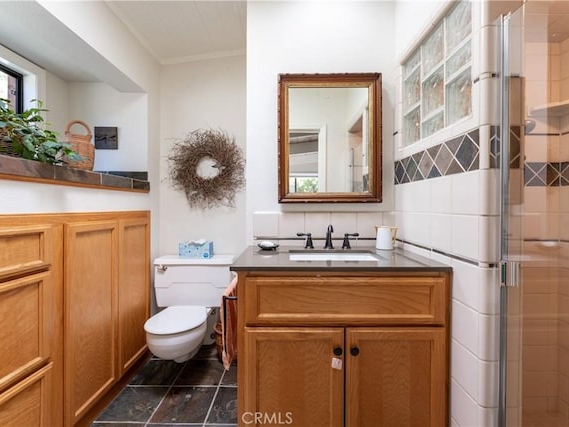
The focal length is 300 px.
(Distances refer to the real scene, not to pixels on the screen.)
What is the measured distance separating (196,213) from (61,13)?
139 centimetres

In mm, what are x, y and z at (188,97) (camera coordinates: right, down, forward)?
(-760, -919, 2397)

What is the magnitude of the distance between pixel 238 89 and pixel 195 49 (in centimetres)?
42

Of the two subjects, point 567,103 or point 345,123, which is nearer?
point 567,103

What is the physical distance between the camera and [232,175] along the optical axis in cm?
233

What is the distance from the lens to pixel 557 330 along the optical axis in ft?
3.15

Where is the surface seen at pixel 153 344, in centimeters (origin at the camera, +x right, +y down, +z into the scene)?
(-75, 75, 173)

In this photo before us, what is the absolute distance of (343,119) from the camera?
5.71ft

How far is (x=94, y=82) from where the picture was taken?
2295 millimetres

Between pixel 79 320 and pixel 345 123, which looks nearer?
pixel 79 320

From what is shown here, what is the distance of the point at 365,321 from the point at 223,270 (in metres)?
1.18

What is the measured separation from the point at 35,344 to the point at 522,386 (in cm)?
179

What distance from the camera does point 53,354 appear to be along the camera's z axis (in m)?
1.31

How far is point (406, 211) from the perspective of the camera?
1.63 metres

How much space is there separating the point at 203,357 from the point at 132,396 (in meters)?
0.51

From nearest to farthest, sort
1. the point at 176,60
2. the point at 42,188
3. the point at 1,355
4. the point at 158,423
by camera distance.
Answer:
1. the point at 1,355
2. the point at 42,188
3. the point at 158,423
4. the point at 176,60

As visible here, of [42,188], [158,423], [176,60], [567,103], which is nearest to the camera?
[567,103]

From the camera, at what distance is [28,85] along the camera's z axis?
6.98 ft

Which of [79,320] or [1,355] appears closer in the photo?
[1,355]

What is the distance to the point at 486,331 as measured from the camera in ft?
3.24

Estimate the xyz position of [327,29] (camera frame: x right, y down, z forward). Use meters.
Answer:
(0.26, -1.09, 1.79)

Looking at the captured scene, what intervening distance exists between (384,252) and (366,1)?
4.82 ft

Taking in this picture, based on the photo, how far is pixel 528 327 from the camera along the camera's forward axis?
96 cm
